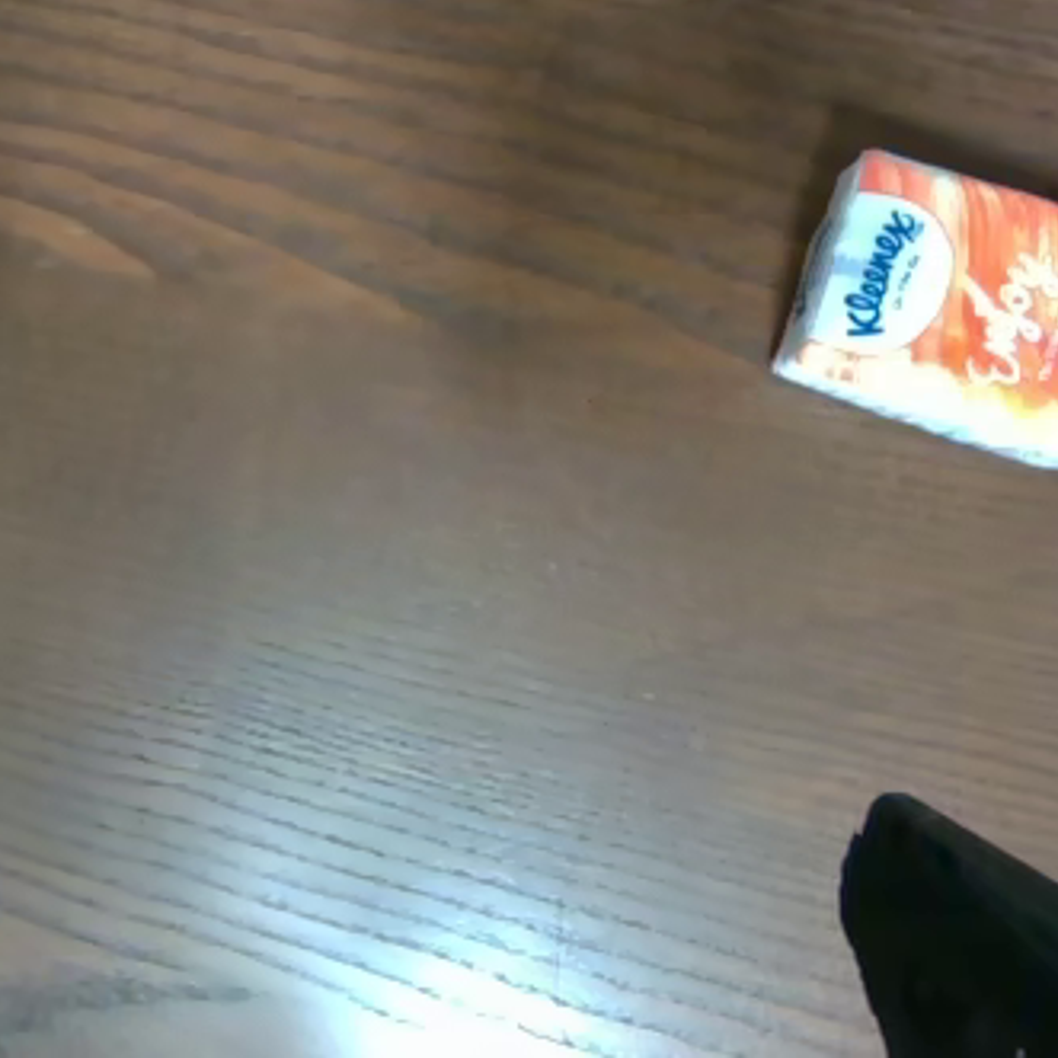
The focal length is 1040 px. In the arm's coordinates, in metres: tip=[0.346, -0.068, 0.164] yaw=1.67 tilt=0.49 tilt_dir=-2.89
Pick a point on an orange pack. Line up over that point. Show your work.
Orange pack: pixel (986, 295)
Going straight down, the gripper lands at: (455, 633)
Gap right in the picture ≈ 0.118 m
Gap up in the picture ≈ 0.081 m
Picture right, in the arm's axes = (cos(yaw), sin(yaw)) = (cos(1.67), sin(1.67)) = (-0.099, 0.995)
Picture up, in the arm's axes = (-sin(yaw), cos(yaw)) = (-0.995, -0.099)
Move = gap right × picture right + gap up × picture up = 0.118 × (-0.099, 0.995) + 0.081 × (-0.995, -0.099) = (-0.092, 0.109) m
Goal = tip + move = (0.346, -0.068) + (-0.092, 0.109) = (0.254, 0.041) m
Length of the move = √((-0.092)² + 0.109²) = 0.143 m
Lined up to begin with (within 0.02 m)? 0.143 ≥ 0.02, so no
